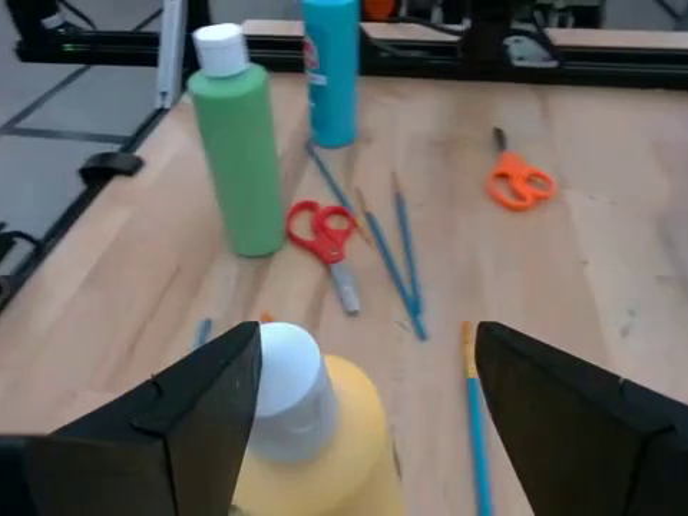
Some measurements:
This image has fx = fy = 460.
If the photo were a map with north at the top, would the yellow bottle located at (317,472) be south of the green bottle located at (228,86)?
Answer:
yes
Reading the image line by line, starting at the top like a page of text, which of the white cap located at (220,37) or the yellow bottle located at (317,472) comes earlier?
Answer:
the white cap
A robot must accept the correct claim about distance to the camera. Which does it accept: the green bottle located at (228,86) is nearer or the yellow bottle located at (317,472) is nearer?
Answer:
the yellow bottle is nearer
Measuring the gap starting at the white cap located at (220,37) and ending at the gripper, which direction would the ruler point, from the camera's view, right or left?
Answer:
right
